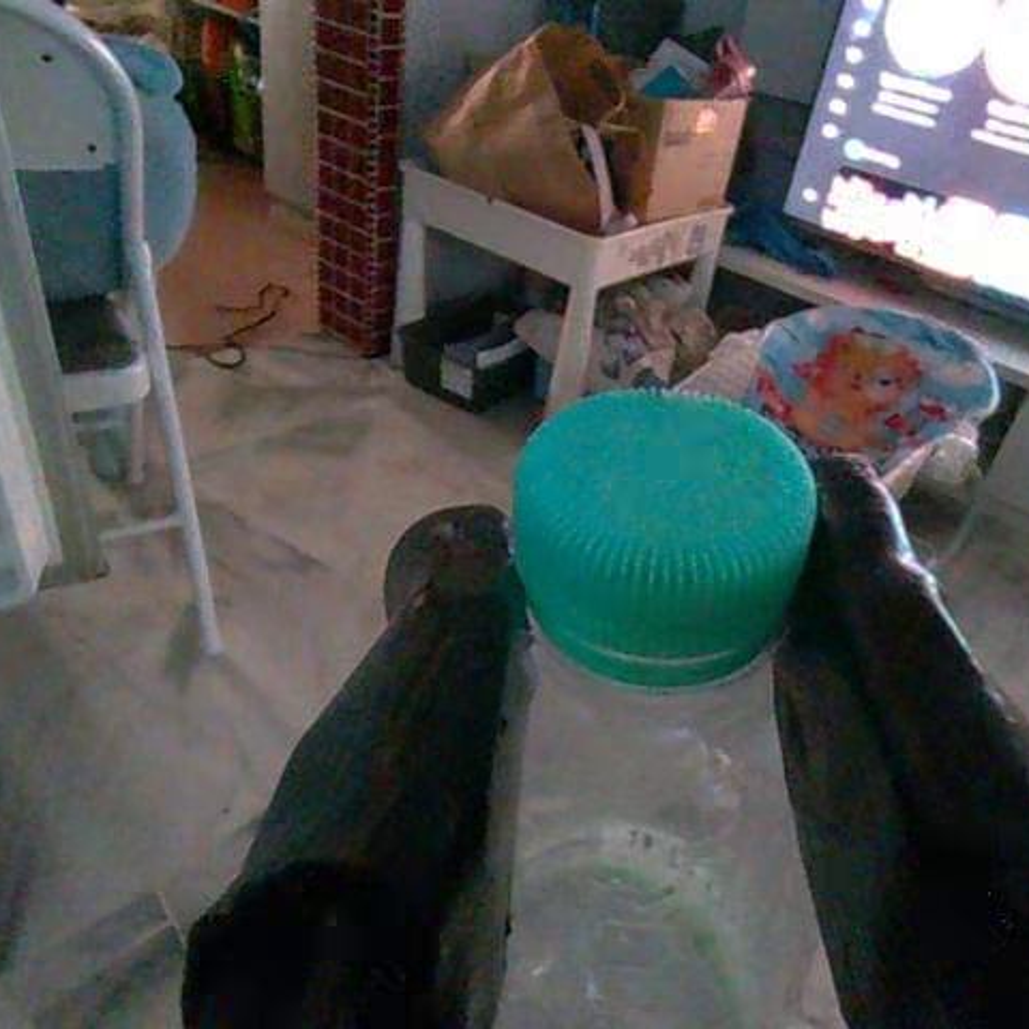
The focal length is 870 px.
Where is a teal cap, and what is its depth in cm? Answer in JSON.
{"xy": [665, 504], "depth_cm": 7.8}
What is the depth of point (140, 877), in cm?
85.1
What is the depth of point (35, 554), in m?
0.742
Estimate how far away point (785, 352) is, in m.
1.402
